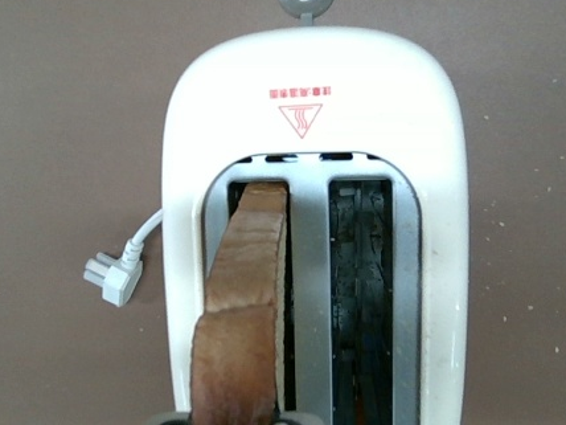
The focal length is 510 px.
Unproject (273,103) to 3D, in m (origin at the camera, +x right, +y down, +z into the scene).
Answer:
(-0.004, -0.042, 0.198)

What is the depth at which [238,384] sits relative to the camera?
4.53 inches

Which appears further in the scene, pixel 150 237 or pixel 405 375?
pixel 150 237

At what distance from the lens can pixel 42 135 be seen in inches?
14.88

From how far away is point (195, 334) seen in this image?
117 millimetres

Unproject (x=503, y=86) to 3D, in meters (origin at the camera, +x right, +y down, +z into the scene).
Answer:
(0.148, -0.084, 0.343)

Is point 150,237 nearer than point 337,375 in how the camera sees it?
No

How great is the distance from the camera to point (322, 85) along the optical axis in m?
0.20

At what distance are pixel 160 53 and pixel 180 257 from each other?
20.1cm

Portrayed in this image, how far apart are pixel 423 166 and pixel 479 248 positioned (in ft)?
0.61

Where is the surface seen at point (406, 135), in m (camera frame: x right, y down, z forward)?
(0.048, -0.030, 0.199)

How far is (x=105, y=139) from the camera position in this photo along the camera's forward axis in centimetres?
37.4

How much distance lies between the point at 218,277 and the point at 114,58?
0.29 metres

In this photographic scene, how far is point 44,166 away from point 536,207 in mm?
357

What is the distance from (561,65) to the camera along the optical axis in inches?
13.28

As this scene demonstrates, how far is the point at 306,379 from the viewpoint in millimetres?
221

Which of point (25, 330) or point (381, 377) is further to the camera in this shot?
point (25, 330)

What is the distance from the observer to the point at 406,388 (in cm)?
21.7

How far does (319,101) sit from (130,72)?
0.709 ft

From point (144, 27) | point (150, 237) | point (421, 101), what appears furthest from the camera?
point (150, 237)

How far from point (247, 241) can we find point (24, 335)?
33.2 centimetres

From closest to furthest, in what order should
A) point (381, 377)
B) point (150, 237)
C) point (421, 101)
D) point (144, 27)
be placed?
point (421, 101) → point (381, 377) → point (144, 27) → point (150, 237)

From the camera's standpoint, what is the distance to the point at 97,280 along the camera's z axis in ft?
1.22
